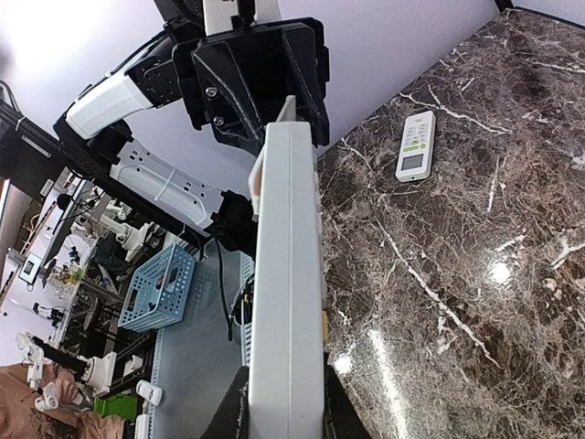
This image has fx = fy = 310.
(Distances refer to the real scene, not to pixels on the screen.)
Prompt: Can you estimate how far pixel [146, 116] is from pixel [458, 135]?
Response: 62 cm.

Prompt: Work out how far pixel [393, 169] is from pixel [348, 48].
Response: 28 cm.

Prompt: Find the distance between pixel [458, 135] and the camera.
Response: 42 cm.

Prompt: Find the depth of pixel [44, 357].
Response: 72 cm.

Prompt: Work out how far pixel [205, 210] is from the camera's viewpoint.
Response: 50 cm.

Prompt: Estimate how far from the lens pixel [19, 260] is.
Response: 254 cm.

